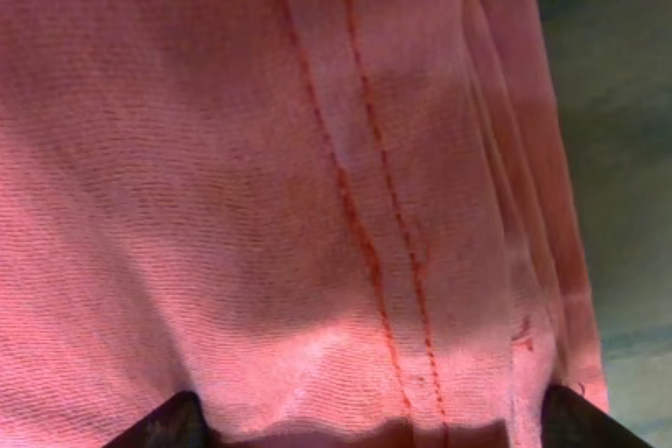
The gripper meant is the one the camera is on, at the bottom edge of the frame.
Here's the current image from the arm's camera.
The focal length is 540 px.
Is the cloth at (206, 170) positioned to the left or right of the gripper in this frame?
left
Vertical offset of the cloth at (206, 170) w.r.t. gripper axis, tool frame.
up by 4.9 centimeters
